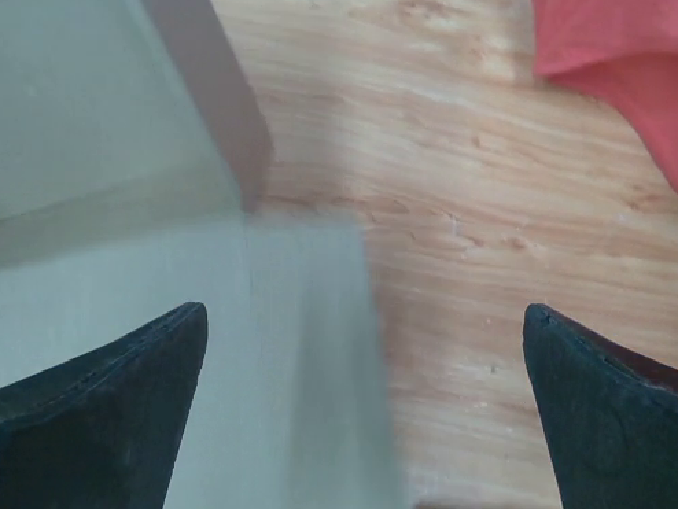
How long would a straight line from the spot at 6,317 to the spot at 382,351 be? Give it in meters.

0.239 m

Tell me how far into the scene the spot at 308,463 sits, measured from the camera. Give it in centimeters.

32.5 cm

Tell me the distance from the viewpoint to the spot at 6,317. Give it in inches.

13.6 in

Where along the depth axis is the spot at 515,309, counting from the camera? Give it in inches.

14.0 in

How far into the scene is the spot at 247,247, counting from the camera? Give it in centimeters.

36.4 cm

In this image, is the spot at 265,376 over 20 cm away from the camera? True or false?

True

